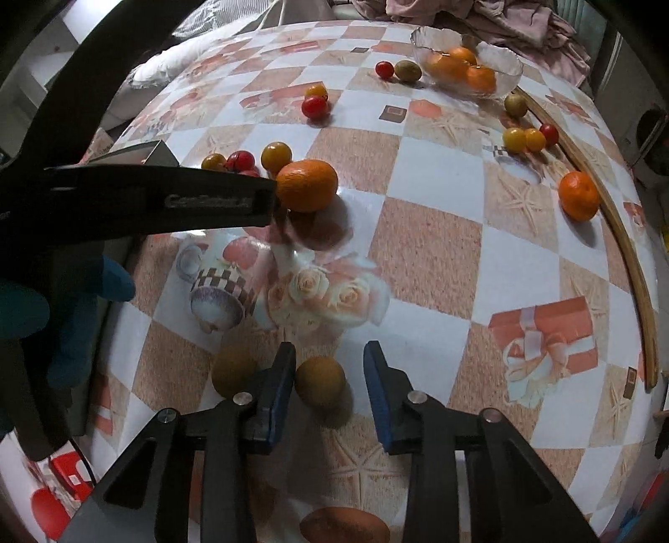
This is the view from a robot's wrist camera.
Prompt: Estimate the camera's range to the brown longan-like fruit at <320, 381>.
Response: Approximately 10.6 cm.

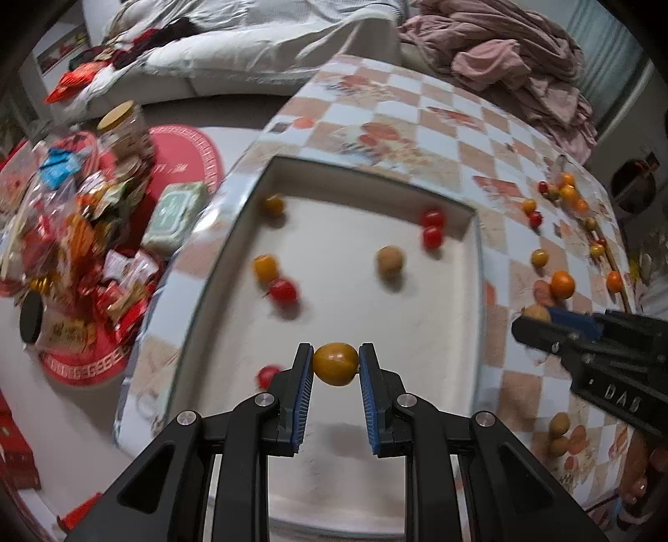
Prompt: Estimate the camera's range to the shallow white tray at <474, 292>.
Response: Approximately 20.0 cm.

